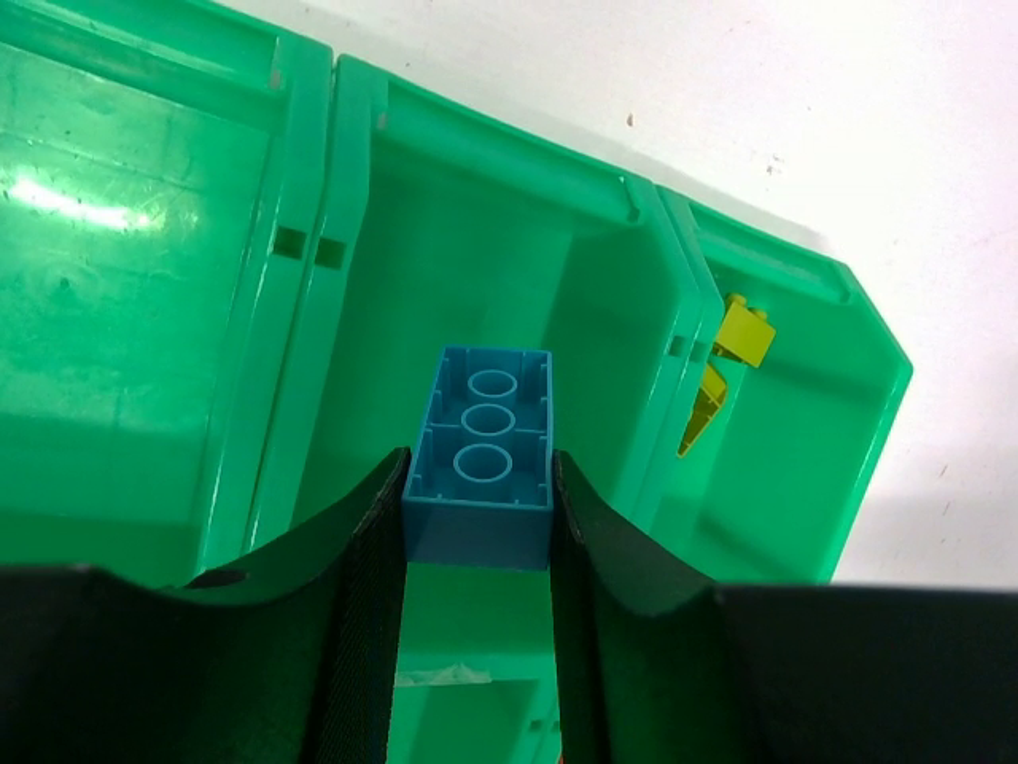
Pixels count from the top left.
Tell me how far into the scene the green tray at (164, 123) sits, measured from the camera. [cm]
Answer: Around 19.4 centimetres
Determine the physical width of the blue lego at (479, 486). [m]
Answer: Around 0.030 metres
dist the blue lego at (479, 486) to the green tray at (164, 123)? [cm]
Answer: Around 15.9 centimetres
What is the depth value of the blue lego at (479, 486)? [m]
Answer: Around 0.129 metres
